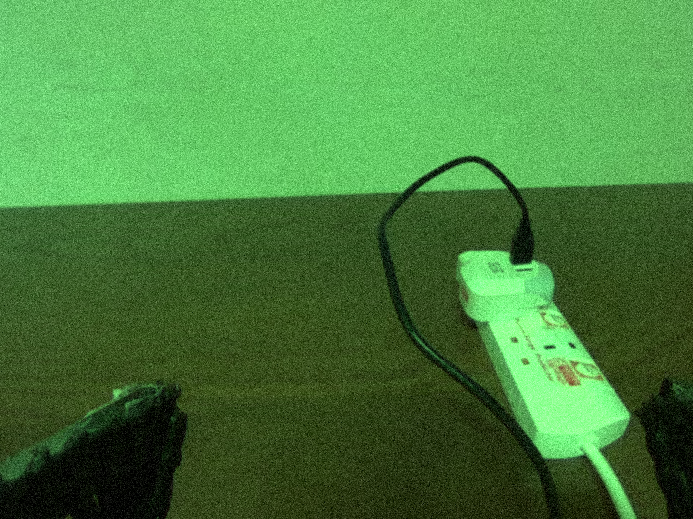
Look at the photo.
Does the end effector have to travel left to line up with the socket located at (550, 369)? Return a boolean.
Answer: false
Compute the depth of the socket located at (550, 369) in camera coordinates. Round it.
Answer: around 0.30 m
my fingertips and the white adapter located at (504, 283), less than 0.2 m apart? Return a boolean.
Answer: false
